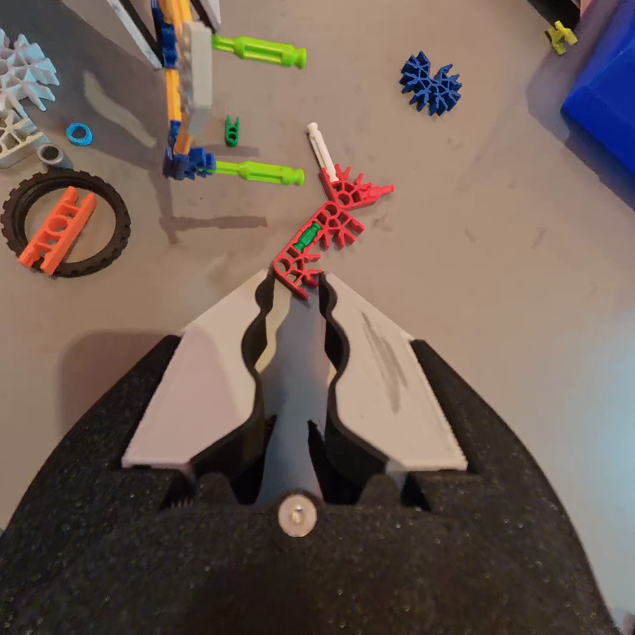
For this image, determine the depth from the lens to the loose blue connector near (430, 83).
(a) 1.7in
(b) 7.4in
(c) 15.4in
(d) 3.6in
b
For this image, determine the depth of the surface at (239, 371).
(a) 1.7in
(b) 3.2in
b
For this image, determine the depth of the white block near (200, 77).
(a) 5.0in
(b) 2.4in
b
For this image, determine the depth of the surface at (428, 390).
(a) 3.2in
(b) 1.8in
a
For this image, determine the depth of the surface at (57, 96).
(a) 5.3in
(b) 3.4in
a
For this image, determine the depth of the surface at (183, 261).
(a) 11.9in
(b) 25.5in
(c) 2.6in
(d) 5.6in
d
